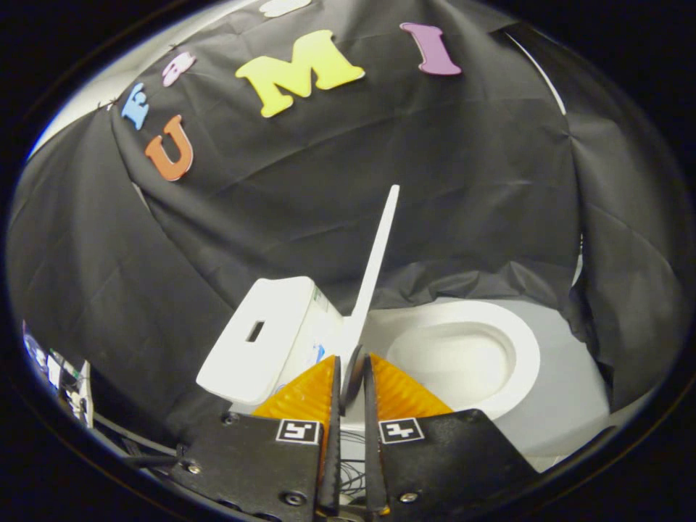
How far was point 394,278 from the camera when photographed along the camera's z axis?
114.3cm

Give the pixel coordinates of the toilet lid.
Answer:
(377, 254)

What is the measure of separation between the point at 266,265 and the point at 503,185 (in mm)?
1236

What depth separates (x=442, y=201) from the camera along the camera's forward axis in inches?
32.90

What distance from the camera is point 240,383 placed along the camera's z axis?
1.113 ft

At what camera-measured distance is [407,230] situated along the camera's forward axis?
3.154 feet

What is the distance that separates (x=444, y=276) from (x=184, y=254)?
141.9 cm

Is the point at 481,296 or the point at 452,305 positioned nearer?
the point at 452,305

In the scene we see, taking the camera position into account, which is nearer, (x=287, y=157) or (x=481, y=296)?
(x=287, y=157)

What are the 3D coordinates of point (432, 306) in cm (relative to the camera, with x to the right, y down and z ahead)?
(20.3, 12.5, 52.9)

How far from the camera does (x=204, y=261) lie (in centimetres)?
119.4

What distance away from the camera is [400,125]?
656 mm

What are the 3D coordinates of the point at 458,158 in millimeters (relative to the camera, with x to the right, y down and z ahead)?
(396, -429, 699)

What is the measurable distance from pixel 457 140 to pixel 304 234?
0.794 meters

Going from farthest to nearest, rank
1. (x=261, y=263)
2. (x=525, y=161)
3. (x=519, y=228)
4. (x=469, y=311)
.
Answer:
1. (x=261, y=263)
2. (x=519, y=228)
3. (x=525, y=161)
4. (x=469, y=311)

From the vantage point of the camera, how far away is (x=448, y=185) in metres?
0.786

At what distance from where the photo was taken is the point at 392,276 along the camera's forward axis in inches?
44.90

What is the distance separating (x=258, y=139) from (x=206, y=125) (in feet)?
1.006
